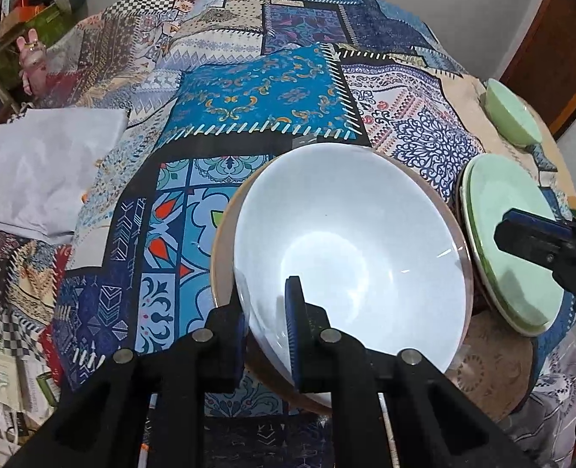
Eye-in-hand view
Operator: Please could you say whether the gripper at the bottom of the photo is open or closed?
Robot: The gripper looks slightly open, with a gap between its dark fingers.
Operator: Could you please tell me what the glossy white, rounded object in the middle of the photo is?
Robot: It is a white bowl.
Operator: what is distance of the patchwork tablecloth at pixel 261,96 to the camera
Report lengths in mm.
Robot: About 242 mm
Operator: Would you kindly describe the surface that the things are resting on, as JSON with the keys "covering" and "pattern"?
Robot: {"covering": "cloth", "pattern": "colourful patchwork print"}
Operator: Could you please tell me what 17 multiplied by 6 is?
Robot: It is 102.
